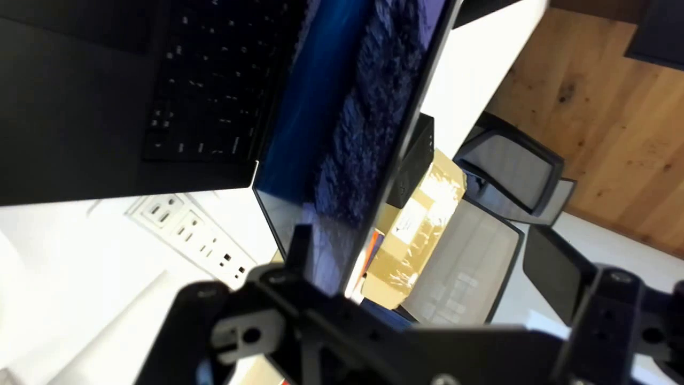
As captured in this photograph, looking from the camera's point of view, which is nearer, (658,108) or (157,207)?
(157,207)

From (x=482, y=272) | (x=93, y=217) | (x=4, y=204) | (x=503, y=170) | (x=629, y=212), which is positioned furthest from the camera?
(x=629, y=212)

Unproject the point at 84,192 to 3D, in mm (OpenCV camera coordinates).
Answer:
(-165, -1, 248)

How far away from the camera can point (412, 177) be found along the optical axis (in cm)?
59.3

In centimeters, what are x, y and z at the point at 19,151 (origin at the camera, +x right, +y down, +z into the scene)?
(-17.6, -2.3, 21.2)

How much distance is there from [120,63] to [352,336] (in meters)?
0.218

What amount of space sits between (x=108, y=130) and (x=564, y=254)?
249mm

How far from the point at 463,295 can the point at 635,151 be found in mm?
1018

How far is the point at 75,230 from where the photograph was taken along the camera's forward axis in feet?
0.882

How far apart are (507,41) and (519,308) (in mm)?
1365

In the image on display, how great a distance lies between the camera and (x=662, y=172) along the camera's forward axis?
4.902 feet

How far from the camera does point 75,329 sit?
0.986ft

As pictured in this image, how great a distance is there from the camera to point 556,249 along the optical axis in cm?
13.5

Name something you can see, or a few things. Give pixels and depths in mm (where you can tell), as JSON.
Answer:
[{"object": "lit screen", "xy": [342, 107]}, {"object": "laptop", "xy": [80, 118], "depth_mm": 225}]

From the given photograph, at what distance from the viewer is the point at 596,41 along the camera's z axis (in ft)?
4.449

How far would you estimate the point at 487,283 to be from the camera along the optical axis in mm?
1050

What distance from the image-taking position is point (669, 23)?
3.324 feet

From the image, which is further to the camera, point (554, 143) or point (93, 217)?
point (554, 143)
